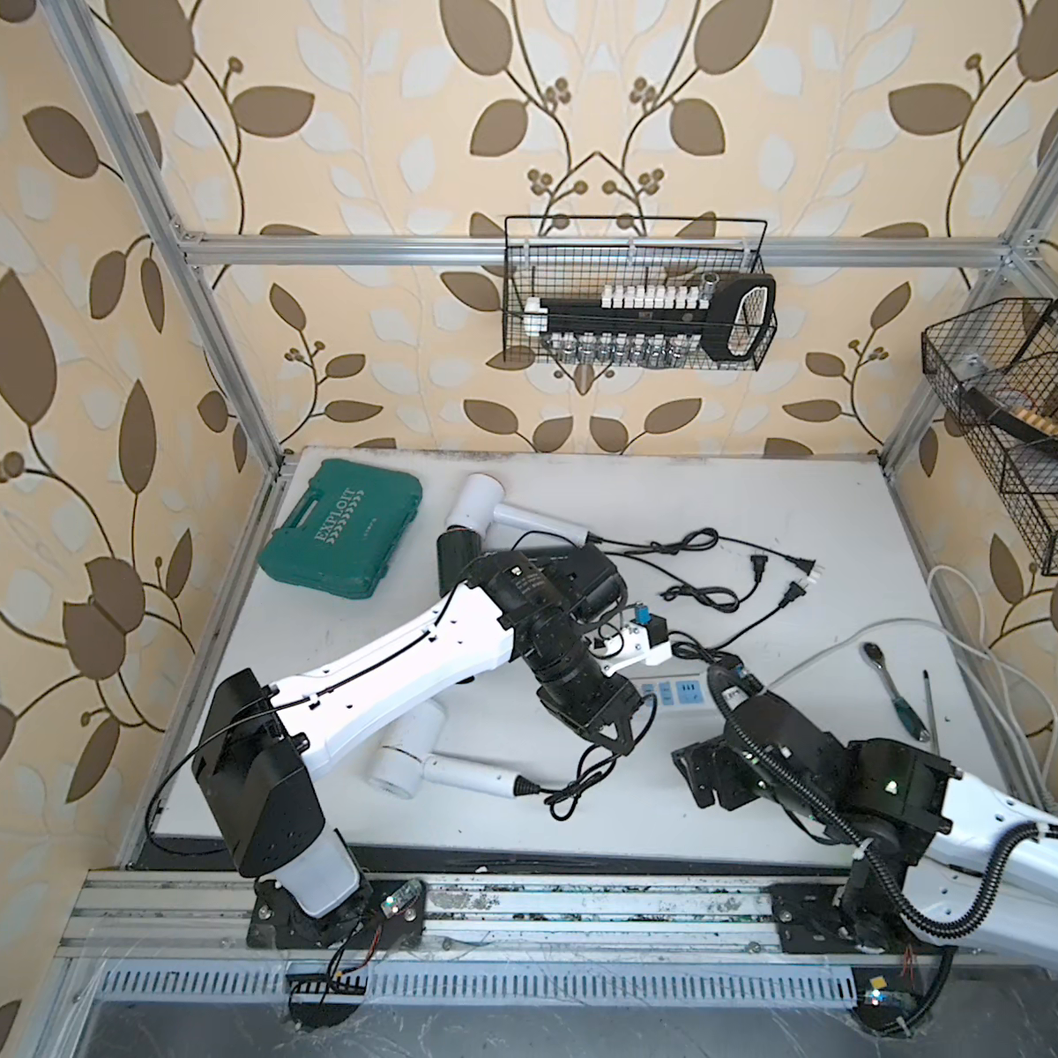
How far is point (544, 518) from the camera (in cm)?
110.9
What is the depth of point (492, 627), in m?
0.511
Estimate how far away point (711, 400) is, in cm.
116.1
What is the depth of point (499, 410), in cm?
118.6
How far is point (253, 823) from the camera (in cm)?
43.0
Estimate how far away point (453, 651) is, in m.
0.494
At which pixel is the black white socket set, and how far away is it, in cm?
(726, 316), 84.8 cm
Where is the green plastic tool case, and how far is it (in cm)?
(341, 536), 105.4 cm
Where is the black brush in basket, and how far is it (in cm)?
(1042, 435), 75.3 cm
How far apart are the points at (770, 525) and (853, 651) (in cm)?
25.7
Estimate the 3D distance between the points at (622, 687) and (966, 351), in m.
0.681
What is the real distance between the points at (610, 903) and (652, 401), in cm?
79.3
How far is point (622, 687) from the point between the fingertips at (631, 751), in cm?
11.1
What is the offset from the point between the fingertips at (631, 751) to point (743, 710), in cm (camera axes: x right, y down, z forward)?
9.2, -6.9, -8.7
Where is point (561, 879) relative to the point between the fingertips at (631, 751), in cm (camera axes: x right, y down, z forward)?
-7.2, 18.5, 9.0
